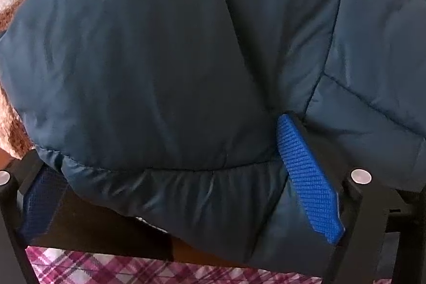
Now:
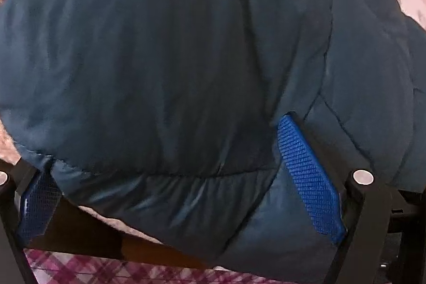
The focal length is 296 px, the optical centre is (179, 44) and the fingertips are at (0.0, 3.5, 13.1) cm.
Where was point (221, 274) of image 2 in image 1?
[275, 273]
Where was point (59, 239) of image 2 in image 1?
[100, 240]
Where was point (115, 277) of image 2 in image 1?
[157, 277]
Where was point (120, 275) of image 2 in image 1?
[162, 275]
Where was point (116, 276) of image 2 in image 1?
[157, 276]
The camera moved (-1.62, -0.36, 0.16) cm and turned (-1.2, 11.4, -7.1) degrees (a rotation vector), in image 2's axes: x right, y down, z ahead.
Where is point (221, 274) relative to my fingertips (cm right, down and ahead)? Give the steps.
Match in image 1: (275, 273)
Lens distortion: too large to triangulate
Depth ≈ 16.2 cm
Right of the camera ≈ 3.0 cm
Down from the camera ≈ 16.4 cm
From the fingertips = (right, down, depth) - fingertips = (3.0, 16.4, 16.2) - (0.0, 3.5, 13.1) = (3.0, 12.9, 3.1) cm
Between the fingers? no
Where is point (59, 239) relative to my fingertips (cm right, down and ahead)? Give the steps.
Match in image 1: (100, 240)
Lens distortion: too large to triangulate
Depth ≈ 11.8 cm
Right of the camera ≈ -6.1 cm
Down from the camera ≈ 10.0 cm
From the fingertips = (right, down, depth) - fingertips = (-6.1, 10.0, 11.8) - (0.0, 3.5, 13.1) = (-6.1, 6.5, -1.3) cm
Between the fingers? no
